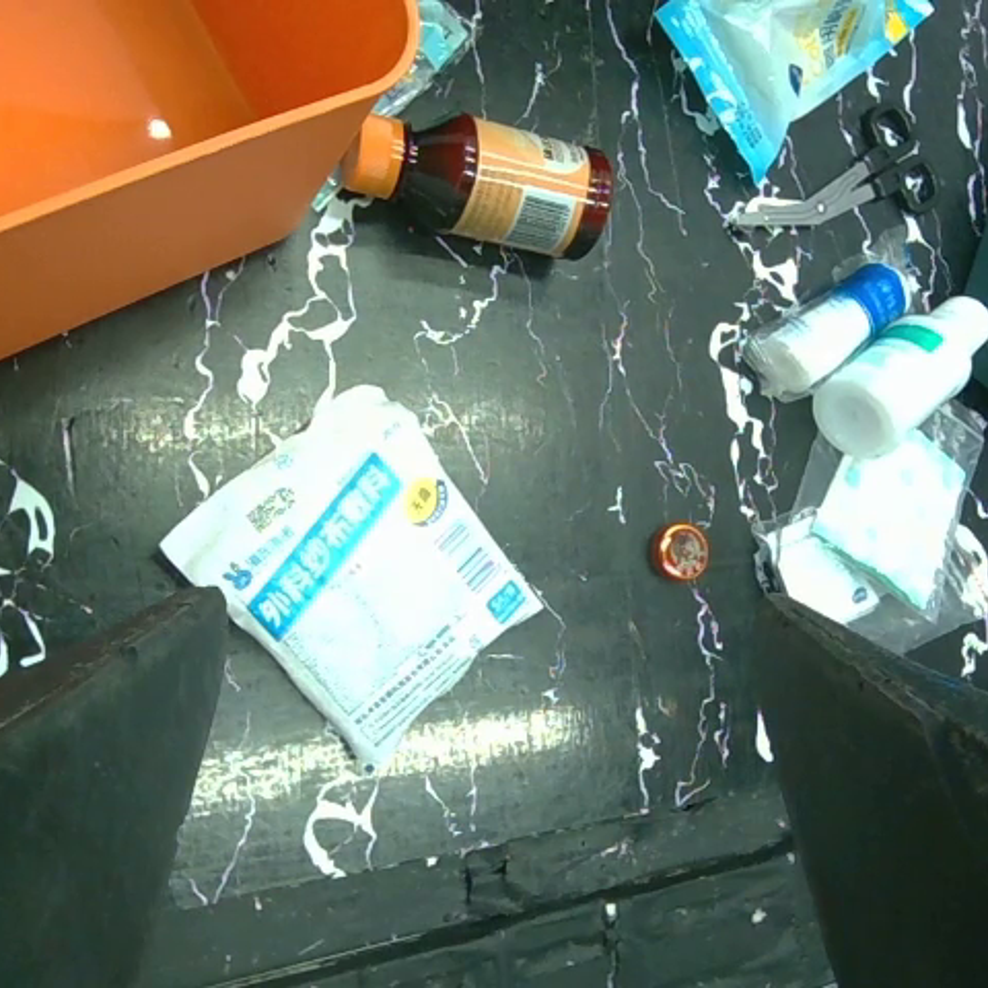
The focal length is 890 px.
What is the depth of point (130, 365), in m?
0.309
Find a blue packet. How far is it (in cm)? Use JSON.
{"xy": [772, 52], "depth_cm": 40.7}
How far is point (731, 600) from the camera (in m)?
0.406
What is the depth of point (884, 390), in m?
0.399
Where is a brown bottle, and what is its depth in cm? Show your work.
Pixel: (505, 186)
Opposite edges: (464, 234), (493, 123)
Span in pixels = √((493 - 464)² + (234 - 123)²) = 115 px
Real span ≈ 4.1 cm
Depth = focal length × real span / span in pixels = 890 × 4.1 / 115 = 31.7 cm
